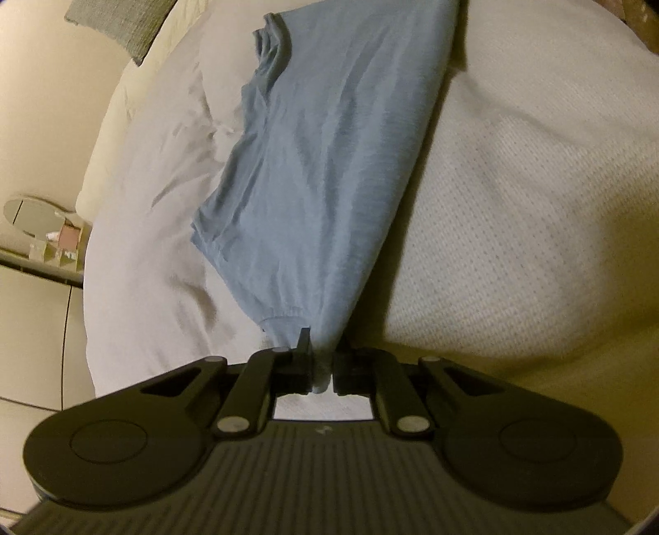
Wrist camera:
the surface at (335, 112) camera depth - 15.4cm.
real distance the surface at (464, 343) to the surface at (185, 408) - 9.1cm.
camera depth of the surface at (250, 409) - 6.6cm.
